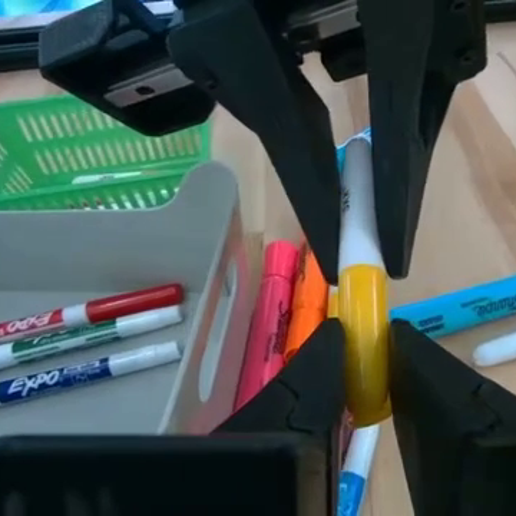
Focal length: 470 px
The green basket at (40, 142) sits 31.2 cm from the camera.
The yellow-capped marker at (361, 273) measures 1.1 cm across.
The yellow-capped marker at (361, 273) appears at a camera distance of 11.1 cm.
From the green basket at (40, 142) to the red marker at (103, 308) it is 15.6 cm.
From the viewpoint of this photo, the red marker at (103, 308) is 23.1 cm away.
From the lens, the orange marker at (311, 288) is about 22.9 cm away.
